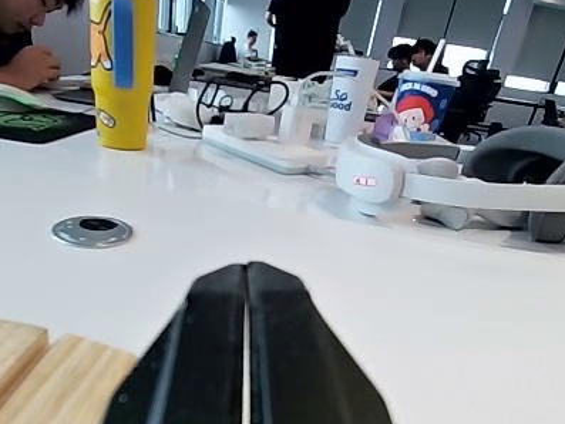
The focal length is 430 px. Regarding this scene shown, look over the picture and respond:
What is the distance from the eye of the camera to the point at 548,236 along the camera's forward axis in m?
0.474

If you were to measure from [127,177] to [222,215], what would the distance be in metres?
0.139

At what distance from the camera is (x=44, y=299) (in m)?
0.221

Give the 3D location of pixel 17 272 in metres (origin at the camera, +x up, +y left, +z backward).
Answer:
(-0.036, 0.159, -0.243)

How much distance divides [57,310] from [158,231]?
13.6cm

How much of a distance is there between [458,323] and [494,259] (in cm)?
15.0

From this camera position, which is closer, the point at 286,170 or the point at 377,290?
the point at 377,290

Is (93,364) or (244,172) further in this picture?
(244,172)

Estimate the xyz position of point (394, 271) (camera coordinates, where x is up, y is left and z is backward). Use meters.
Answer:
(-0.047, -0.088, -0.349)

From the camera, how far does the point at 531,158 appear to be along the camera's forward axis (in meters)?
0.561

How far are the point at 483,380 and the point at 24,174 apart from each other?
0.431 meters

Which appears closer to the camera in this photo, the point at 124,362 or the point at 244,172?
the point at 124,362

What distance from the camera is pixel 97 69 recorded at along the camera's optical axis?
561 mm

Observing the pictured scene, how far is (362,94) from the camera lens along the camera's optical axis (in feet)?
3.008

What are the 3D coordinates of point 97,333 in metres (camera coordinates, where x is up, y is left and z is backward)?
(-0.061, 0.093, -0.203)

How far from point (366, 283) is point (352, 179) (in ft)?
0.570

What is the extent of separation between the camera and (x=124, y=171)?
19.39 inches

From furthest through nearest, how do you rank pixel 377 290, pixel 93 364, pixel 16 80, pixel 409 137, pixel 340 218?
1. pixel 16 80
2. pixel 409 137
3. pixel 340 218
4. pixel 377 290
5. pixel 93 364

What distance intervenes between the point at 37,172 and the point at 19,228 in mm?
154

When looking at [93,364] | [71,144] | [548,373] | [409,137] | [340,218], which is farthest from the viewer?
[409,137]

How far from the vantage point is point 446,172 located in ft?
1.826

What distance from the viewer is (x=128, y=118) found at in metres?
0.587

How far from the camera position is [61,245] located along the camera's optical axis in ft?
0.940
